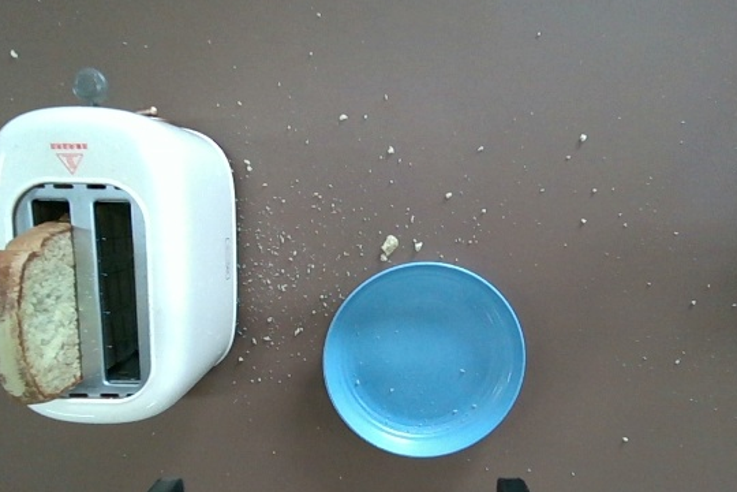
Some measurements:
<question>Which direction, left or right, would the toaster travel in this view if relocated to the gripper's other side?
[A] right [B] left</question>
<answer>A</answer>
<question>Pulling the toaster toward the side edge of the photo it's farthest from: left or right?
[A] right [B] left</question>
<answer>A</answer>
